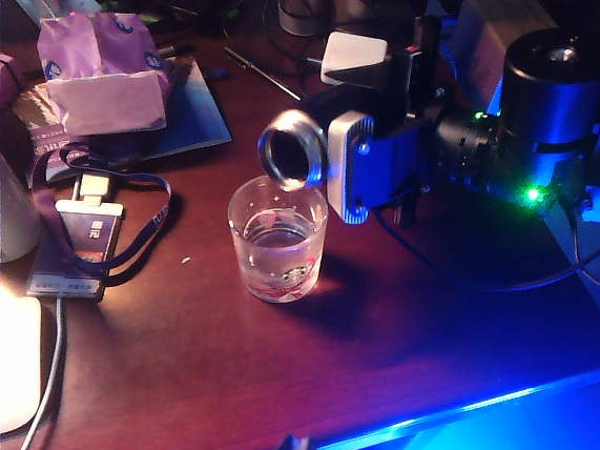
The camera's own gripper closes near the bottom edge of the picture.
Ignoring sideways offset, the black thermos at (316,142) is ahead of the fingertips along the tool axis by 25.0 cm.
